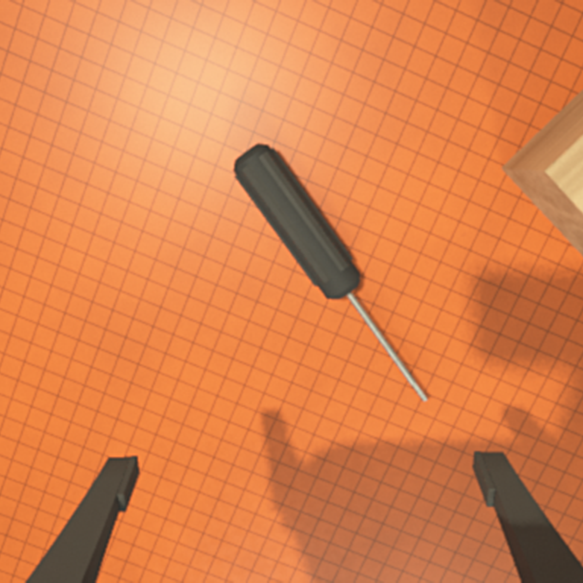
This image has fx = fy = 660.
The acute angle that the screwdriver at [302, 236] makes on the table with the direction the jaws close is 55°.
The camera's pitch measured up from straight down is 12°.
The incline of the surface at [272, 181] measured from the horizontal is 9°.
